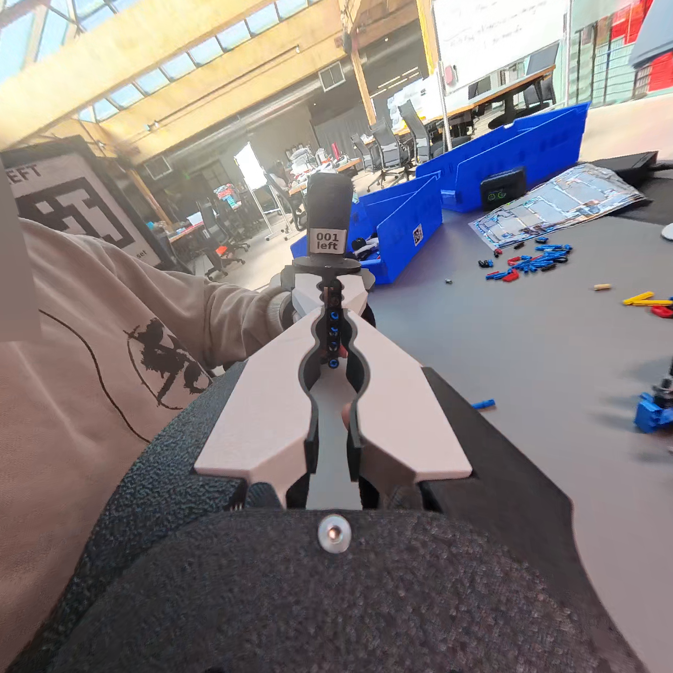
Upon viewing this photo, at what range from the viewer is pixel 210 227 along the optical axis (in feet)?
14.164

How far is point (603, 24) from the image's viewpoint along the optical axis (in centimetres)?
350.1

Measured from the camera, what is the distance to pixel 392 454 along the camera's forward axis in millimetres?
67

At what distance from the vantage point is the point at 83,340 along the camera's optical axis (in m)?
0.272

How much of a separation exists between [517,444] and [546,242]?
0.335m

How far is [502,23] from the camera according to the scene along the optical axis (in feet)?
7.070

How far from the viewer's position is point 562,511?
0.530 feet

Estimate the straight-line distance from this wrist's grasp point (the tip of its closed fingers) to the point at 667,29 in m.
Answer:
0.457

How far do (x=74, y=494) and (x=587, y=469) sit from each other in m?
0.352

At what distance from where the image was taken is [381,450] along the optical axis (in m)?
0.068

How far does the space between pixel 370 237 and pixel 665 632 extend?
714 mm

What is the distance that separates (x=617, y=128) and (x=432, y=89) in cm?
201.6

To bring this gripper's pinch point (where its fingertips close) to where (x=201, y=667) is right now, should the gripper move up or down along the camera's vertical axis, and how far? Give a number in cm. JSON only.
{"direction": "down", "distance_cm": 5.7}

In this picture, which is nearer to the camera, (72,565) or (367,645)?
(367,645)

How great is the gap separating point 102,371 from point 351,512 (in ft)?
1.041

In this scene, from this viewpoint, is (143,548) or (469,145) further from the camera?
(469,145)

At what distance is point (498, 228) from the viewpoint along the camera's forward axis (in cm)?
49.6

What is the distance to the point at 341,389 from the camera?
0.326 metres

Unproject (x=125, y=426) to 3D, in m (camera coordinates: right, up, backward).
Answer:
(-0.198, -0.085, -0.265)

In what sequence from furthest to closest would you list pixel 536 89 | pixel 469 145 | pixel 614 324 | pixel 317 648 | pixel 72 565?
pixel 536 89 > pixel 469 145 > pixel 614 324 > pixel 72 565 > pixel 317 648

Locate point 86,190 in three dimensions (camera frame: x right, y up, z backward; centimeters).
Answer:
(-54.5, 31.8, -61.6)

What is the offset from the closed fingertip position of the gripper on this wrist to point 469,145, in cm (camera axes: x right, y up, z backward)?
(34.6, 47.9, -57.9)

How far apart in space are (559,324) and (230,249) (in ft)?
17.668

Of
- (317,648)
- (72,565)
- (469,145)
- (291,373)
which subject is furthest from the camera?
(469,145)

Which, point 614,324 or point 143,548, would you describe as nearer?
point 143,548

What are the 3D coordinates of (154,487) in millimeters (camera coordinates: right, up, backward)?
(-39, -32, -60)

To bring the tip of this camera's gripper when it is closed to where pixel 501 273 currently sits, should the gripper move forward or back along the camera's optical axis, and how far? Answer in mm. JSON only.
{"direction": "forward", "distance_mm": 224}
